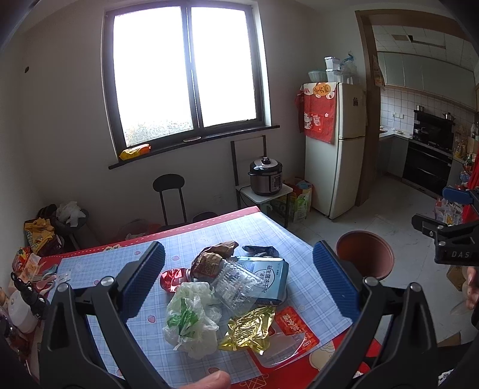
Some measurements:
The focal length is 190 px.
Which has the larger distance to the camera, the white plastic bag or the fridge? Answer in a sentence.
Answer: Comparing the white plastic bag with the fridge, the object at greater depth is the fridge.
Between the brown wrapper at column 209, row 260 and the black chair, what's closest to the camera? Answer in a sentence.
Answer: Depth-wise, of the brown wrapper at column 209, row 260 and the black chair, the nearer is the brown wrapper.
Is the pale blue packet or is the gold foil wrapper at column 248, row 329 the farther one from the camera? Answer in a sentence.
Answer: Between the pale blue packet and the gold foil wrapper at column 248, row 329, the more distant from the lens is the pale blue packet.
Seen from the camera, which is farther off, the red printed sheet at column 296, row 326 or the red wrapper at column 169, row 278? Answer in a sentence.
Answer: Of the red printed sheet and the red wrapper at column 169, row 278, the one with the larger depth is the red wrapper.
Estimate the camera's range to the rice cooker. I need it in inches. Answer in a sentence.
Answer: Seen from the camera, the rice cooker lies at a depth of 57.0 inches.
